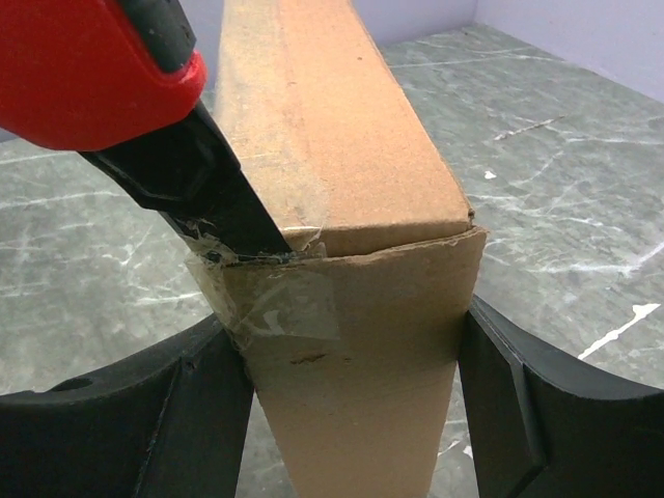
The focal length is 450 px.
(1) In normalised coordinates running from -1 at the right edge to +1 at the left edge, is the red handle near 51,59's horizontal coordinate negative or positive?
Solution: Positive.
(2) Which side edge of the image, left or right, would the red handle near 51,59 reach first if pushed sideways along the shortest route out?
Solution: Left.
